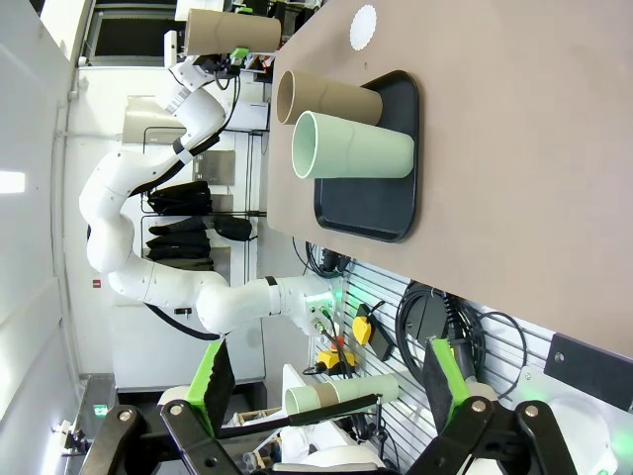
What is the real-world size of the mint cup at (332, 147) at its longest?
approximately 17.0 cm
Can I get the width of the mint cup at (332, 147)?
approximately 7.3 cm
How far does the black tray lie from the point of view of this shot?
approximately 58.9 cm
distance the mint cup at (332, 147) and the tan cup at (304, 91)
approximately 12.7 cm
